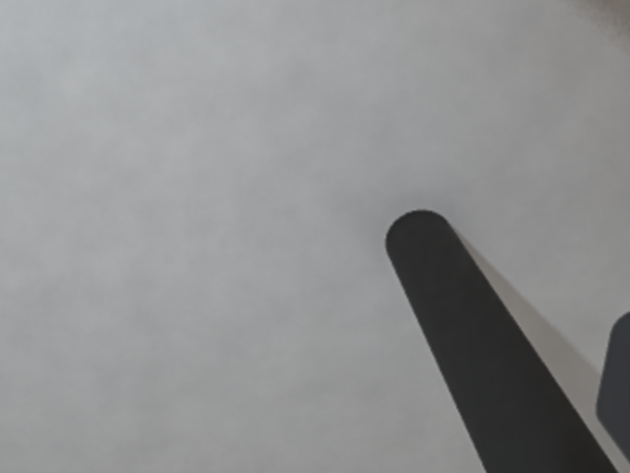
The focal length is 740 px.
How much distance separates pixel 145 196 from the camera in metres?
0.932

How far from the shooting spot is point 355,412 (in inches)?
43.88

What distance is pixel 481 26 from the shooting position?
887mm

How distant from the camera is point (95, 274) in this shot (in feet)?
3.187

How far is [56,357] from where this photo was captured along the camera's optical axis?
1.020m

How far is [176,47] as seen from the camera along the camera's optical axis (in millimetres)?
854

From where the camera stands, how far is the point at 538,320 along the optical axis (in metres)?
1.078

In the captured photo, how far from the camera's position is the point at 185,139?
0.905 metres

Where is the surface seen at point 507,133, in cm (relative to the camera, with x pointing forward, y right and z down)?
(95.1, 23.8, -13.0)

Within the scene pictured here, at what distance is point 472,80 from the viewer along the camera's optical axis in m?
0.915
